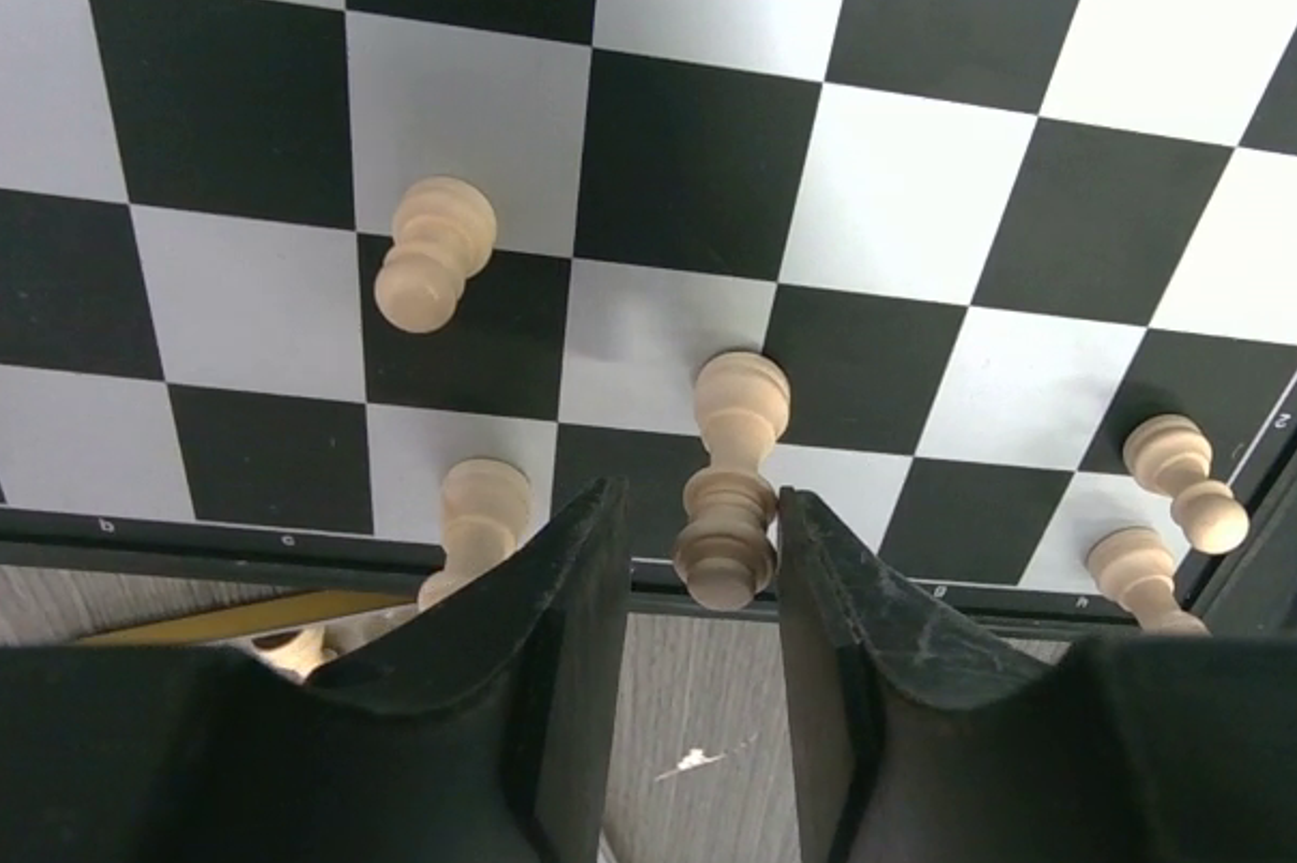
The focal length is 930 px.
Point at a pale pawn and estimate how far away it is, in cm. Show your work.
Location: (1167, 445)
Edges: (1143, 425), (1241, 542)
Apparent size = sqrt((1241 - 1143)^2 + (542 - 425)^2) = 153 px
Physical size ≈ 2.8 cm
Distance = focal length * physical size / apparent size = 930 * 2.8 / 153 = 17.0 cm
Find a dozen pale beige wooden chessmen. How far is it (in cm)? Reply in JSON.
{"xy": [724, 557], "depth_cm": 13.7}
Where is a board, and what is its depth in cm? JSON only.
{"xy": [1001, 138], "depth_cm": 15.0}
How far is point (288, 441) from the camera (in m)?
0.178
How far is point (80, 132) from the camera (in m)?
0.141
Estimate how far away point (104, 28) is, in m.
0.133
